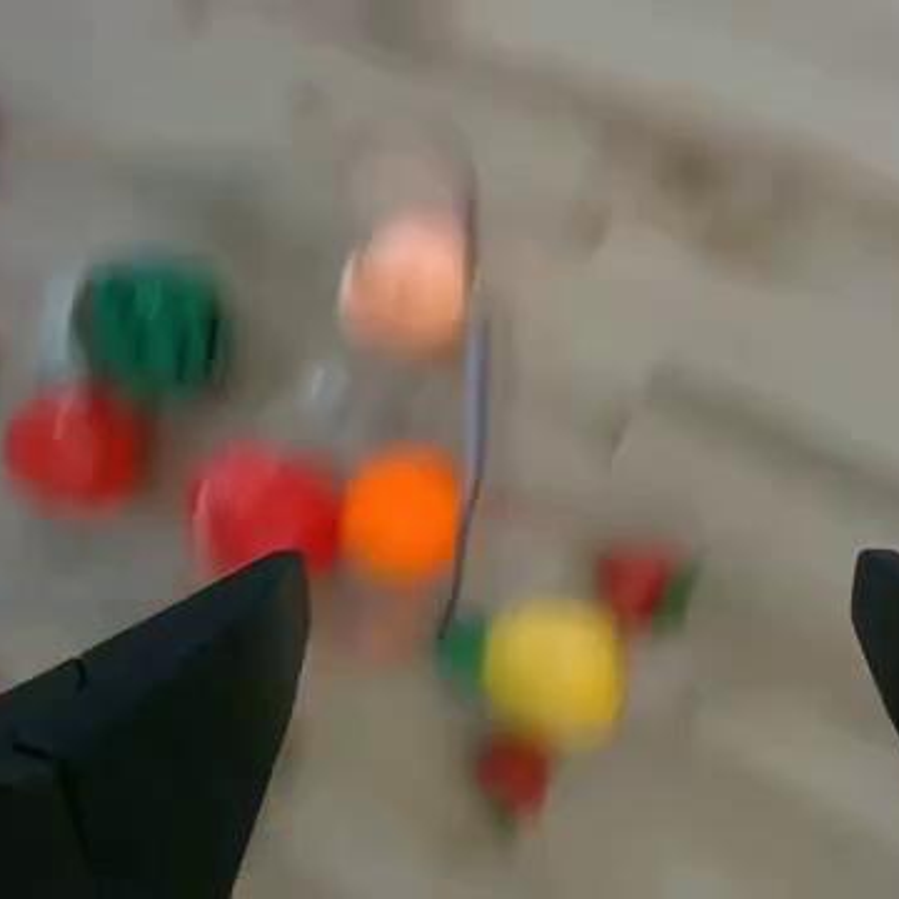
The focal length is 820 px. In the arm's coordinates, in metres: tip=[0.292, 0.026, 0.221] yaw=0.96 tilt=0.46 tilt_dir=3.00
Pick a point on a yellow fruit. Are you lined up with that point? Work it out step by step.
Yellow fruit: at (550, 665)
Where the gripper would land: (680, 520)
Gap right in the image ≈ -0.044 m
Gap up in the image ≈ -0.052 m
Image right, in the arm's axes = (cos(yaw), sin(yaw)) = (cos(0.96), sin(0.96)) = (0.574, 0.819)
Image up, in the arm's axes = (-sin(yaw), cos(yaw)) = (-0.819, 0.574)
Move = gap right * image right + gap up * image up = -0.044 * (0.574, 0.819) + (-0.052) * (-0.819, 0.574) = (0.017, -0.066) m
New position = tip + move = (0.292, 0.026) + (0.017, -0.066) = (0.309, -0.040) m
Length of the move = sqrt(0.017^2 + (-0.066)^2) = 0.068 m
Lined up (within 0.02 m)? 0.068 >= 0.02, so no
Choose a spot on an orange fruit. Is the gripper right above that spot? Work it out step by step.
Orange fruit: at (400, 498)
Where the gripper would land: (680, 520)
Gap right in the image ≈ -0.104 m
Gap up in the image ≈ 0.009 m
Image right, in the arm's axes = (cos(yaw), sin(yaw)) = (cos(0.96), sin(0.96)) = (0.574, 0.819)
Image up, in the arm's axes = (-sin(yaw), cos(yaw)) = (-0.819, 0.574)
Move = gap right * image right + gap up * image up = -0.104 * (0.574, 0.819) + 0.009 * (-0.819, 0.574) = (-0.067, -0.080) m
New position = tip + move = (0.292, 0.026) + (-0.067, -0.080) = (0.225, -0.054) m
Length of the move = sqrt((-0.067)^2 + (-0.080)^2) = 0.104 m
Lined up (within 0.02 m)? 0.104 >= 0.02, so no
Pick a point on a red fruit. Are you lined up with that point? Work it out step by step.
Red fruit: at (513, 762)
Where the gripper would land: (680, 520)
Gap right in the image ≈ -0.065 m
Gap up in the image ≈ -0.097 m
Image right, in the arm's axes = (cos(yaw), sin(yaw)) = (cos(0.96), sin(0.96)) = (0.574, 0.819)
Image up, in the arm's axes = (-sin(yaw), cos(yaw)) = (-0.819, 0.574)
Move = gap right * image right + gap up * image up = -0.065 * (0.574, 0.819) + (-0.097) * (-0.819, 0.574) = (0.042, -0.109) m
New position = tip + move = (0.292, 0.026) + (0.042, -0.109) = (0.334, -0.083) m
Length of the move = sqrt(0.042^2 + (-0.109)^2) = 0.117 m
Lined up (within 0.02 m)? 0.117 >= 0.02, so no
